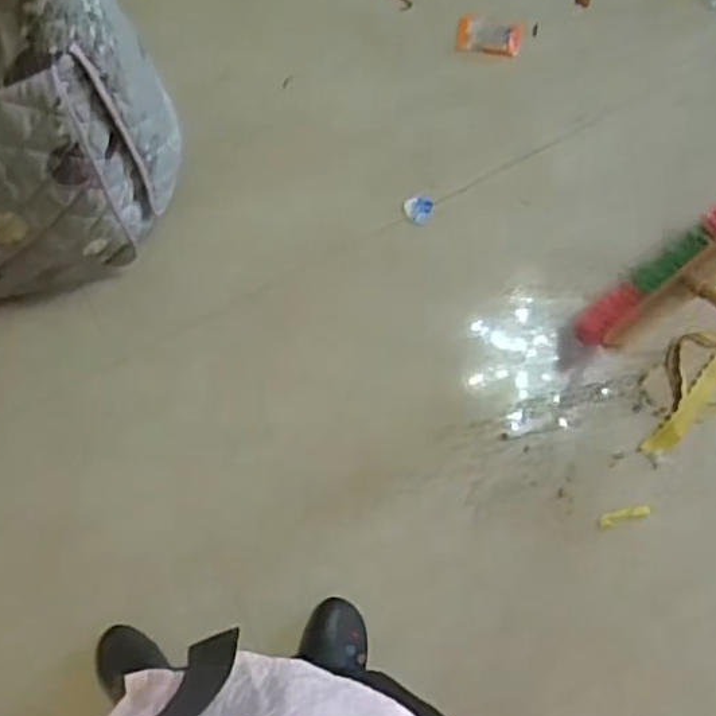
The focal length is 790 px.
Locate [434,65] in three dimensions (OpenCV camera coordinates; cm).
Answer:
(14.2, -54.7, 146.6)

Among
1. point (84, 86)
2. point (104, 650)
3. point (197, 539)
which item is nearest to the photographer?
point (84, 86)

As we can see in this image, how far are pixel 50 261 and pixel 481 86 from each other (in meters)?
0.843

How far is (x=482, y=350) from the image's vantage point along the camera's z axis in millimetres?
1399

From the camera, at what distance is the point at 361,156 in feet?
4.624

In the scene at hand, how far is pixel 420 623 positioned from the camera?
1.320 metres

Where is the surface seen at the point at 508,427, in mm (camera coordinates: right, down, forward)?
(261, 120, 1373)

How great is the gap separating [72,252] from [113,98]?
0.321m

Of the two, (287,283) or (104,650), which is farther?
(287,283)

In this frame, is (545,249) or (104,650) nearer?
(104,650)

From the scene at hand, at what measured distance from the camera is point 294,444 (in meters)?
1.369

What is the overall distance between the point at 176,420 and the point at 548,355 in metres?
0.660

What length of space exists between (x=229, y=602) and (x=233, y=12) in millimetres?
1032

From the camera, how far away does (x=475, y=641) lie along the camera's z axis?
131.1 cm

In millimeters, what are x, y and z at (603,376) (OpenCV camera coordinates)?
(433, 32, 1394)

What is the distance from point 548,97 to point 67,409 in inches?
41.68

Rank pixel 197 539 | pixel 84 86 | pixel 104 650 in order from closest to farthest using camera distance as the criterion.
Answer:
1. pixel 84 86
2. pixel 104 650
3. pixel 197 539

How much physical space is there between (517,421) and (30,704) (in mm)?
960

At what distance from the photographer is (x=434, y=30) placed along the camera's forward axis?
4.765 feet

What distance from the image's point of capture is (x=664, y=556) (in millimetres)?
1321

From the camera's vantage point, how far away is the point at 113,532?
1350 millimetres

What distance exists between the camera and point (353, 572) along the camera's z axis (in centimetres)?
133.5

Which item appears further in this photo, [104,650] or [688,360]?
[688,360]
